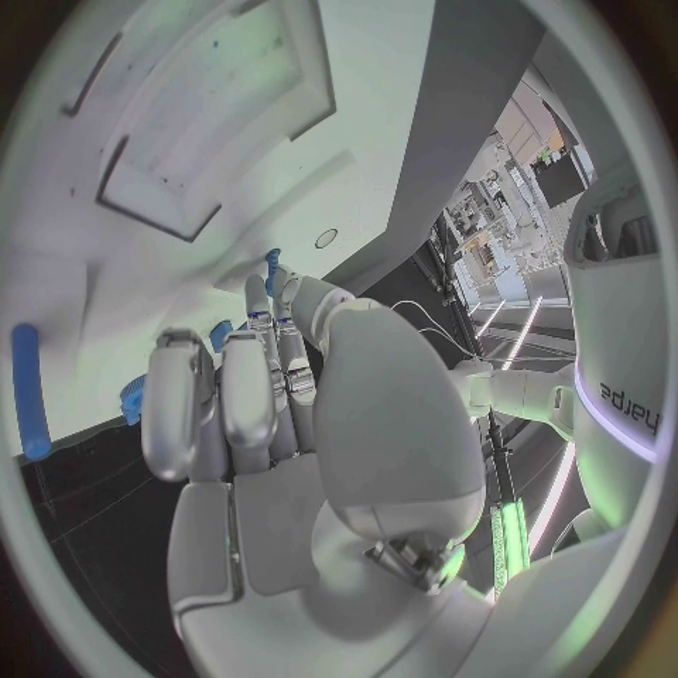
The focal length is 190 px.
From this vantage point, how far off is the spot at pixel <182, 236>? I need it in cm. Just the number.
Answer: 5.5
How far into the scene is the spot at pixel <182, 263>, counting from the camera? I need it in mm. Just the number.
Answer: 84
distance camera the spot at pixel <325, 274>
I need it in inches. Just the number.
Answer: 10.2
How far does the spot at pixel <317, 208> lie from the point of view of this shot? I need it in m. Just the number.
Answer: 0.122
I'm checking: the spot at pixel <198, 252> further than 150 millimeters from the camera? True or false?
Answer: False
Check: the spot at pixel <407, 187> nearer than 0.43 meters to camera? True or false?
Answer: True
